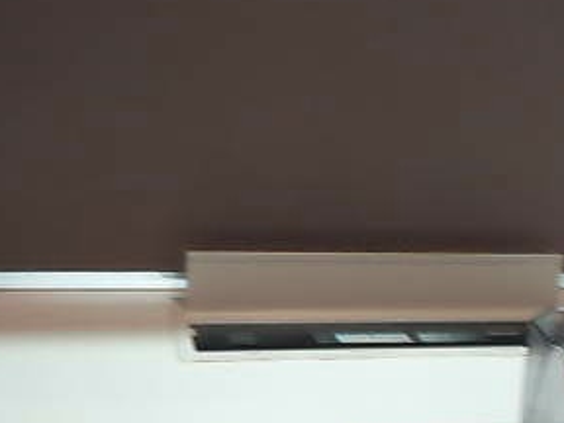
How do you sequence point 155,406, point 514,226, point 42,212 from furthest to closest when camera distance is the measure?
point 514,226 → point 42,212 → point 155,406

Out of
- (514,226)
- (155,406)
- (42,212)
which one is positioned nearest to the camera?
(155,406)

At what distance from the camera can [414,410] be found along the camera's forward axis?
0.653 meters

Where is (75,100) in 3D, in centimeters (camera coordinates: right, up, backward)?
(-17.6, 9.4, -76.6)

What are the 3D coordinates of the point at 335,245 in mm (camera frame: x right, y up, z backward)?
(52, -33, -857)

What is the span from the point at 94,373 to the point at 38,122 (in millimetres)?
229

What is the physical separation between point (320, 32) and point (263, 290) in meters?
0.238

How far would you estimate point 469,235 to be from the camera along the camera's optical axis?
88.0 centimetres

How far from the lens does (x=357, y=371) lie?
713mm

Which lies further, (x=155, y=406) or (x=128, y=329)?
(x=128, y=329)

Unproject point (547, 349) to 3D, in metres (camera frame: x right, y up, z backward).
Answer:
(0.145, -0.076, -0.483)

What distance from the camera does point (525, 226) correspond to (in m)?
0.889

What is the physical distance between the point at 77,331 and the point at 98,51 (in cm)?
23.6

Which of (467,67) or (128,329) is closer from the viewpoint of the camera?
(128,329)

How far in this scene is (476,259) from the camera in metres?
0.854

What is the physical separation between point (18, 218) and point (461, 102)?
41.6 centimetres

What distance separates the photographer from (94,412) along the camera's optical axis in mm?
620

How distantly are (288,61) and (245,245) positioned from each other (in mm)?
177

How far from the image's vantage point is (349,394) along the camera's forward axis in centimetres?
67.0

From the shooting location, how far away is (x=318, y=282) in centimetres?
82.7

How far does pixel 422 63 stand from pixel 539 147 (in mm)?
150

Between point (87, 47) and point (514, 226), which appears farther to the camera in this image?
point (514, 226)

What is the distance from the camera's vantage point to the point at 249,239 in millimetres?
839
